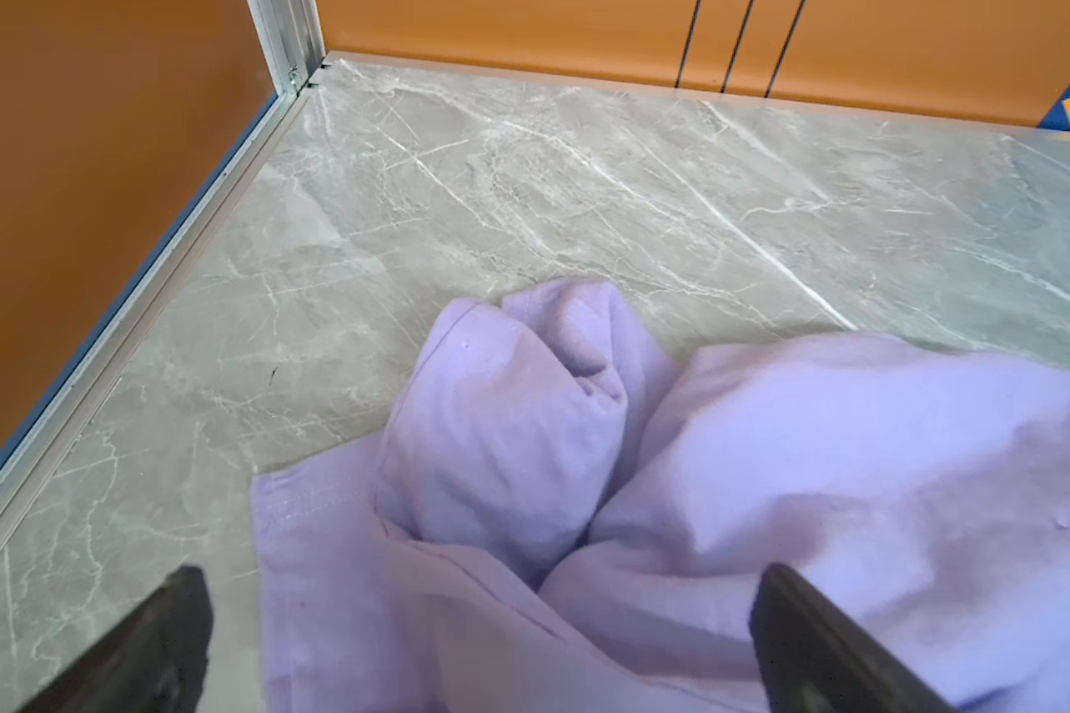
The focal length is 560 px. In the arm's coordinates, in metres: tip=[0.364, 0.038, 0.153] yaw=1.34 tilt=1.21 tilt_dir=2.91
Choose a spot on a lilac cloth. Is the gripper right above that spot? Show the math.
Lilac cloth: pixel (997, 570)
Where the gripper would land: (486, 689)
Offset right in the picture ≈ 0.163 m
Offset up in the picture ≈ 0.030 m
Picture right, in the arm's axes = (cos(yaw), sin(yaw)) = (cos(1.34), sin(1.34)) = (0.229, 0.973)
Picture up, in the arm's axes = (-sin(yaw), cos(yaw)) = (-0.973, 0.229)
Move = offset right × picture right + offset up × picture up = 0.163 × (0.229, 0.973) + 0.030 × (-0.973, 0.229) = (0.008, 0.165) m
Target = tip + move = (0.364, 0.038) + (0.008, 0.165) = (0.372, 0.203) m
Length of the move = √(0.008² + 0.165²) = 0.165 m
Lined up (within 0.02 m)? 0.165 ≥ 0.02, so no
